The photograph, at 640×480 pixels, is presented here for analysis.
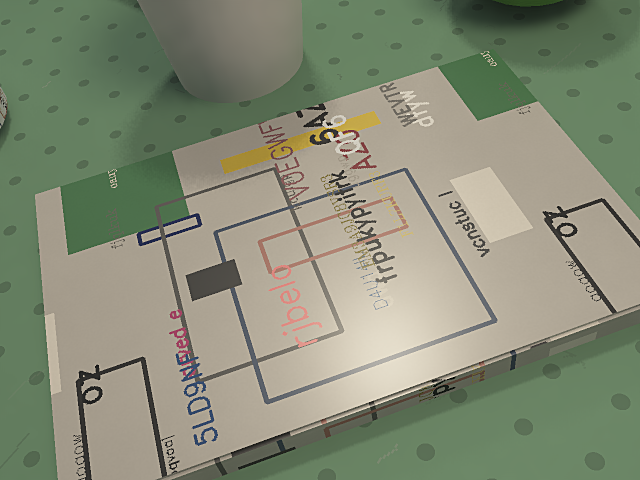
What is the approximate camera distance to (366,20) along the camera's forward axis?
0.33m

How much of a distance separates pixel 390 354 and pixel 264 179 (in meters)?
0.09

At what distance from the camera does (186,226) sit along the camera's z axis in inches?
9.93

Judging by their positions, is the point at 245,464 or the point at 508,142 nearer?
the point at 245,464

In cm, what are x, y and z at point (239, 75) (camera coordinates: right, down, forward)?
(-3.2, -6.6, 29.5)

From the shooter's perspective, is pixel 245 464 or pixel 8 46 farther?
pixel 8 46

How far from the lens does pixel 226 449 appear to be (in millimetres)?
197

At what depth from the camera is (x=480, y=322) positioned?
212mm

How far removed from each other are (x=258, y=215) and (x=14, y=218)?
0.329 feet

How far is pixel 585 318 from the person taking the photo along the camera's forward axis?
208 mm

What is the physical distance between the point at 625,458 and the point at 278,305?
0.10 metres

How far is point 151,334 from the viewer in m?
0.23

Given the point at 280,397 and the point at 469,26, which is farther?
the point at 469,26

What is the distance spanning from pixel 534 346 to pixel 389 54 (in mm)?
157

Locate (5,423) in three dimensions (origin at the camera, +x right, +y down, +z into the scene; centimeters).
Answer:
(-9.6, 5.6, 22.3)

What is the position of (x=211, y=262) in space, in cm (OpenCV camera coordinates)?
(-3.6, 0.7, 24.0)

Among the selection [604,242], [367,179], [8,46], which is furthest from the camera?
[8,46]

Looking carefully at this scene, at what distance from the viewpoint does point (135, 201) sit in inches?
10.38

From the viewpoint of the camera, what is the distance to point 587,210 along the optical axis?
0.763 ft

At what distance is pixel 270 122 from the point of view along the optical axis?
28.1 centimetres

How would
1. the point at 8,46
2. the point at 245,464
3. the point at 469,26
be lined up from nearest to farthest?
the point at 245,464 < the point at 469,26 < the point at 8,46

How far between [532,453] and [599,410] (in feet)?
0.07

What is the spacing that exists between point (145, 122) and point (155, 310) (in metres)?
0.11
